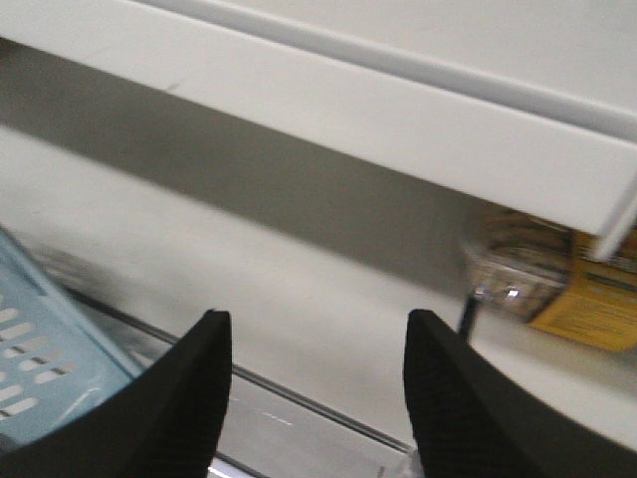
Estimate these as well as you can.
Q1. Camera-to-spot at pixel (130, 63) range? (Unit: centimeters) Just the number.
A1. 19.1

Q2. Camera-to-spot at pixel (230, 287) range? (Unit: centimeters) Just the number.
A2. 45.0

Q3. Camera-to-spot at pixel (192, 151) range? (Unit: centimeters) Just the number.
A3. 57.0

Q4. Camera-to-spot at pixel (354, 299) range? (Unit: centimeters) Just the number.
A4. 44.9

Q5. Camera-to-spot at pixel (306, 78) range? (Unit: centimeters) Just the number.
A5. 16.5

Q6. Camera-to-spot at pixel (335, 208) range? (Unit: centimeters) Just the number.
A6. 52.4

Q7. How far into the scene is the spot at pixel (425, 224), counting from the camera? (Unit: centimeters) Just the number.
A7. 51.6

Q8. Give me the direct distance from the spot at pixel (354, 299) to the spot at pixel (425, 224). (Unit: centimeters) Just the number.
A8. 12.4

